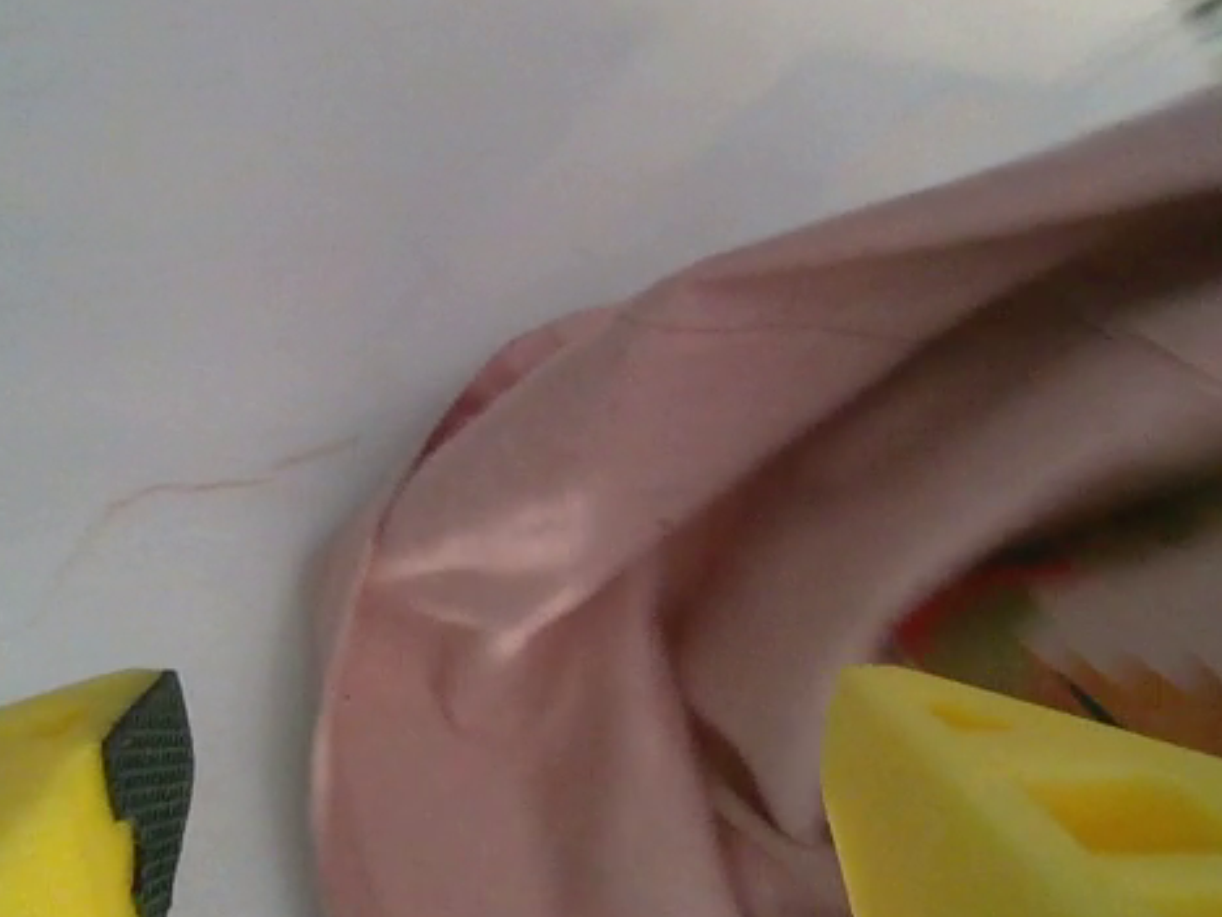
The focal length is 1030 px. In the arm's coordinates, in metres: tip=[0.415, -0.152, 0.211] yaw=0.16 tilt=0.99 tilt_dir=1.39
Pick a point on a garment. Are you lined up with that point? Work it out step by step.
Garment: at (609, 641)
Going straight down, the gripper lands at: (155, 798)
Offset right in the picture ≈ 0.113 m
Offset up in the picture ≈ 0.041 m
Picture right, in the arm's axes = (cos(yaw), sin(yaw)) = (cos(0.16), sin(0.16)) = (0.987, 0.159)
Picture up, in the arm's axes = (-sin(yaw), cos(yaw)) = (-0.159, 0.987)
Move = offset right * picture right + offset up * picture up = 0.113 * (0.987, 0.159) + 0.041 * (-0.159, 0.987) = (0.105, 0.058) m
Target = tip + move = (0.415, -0.152) + (0.105, 0.058) = (0.520, -0.094) m
Length of the move = sqrt(0.105^2 + 0.058^2) = 0.120 m
Lined up (within 0.02 m)? 0.120 >= 0.02, so no
